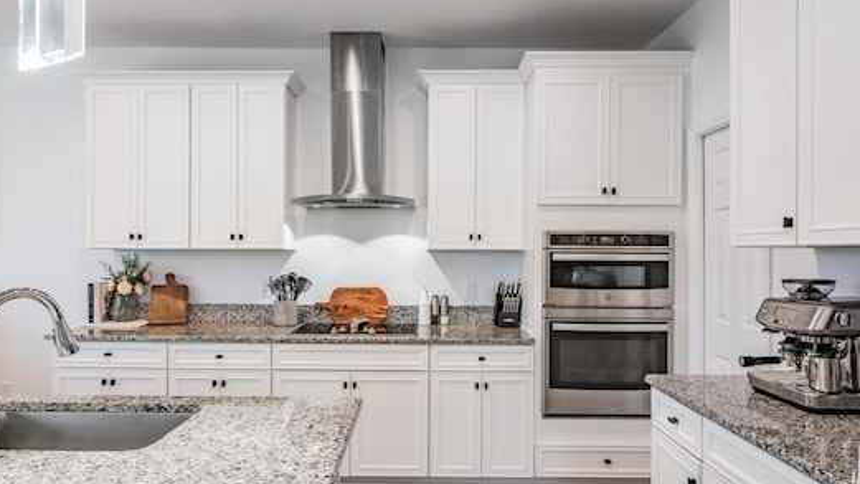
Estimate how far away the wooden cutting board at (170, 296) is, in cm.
387.5
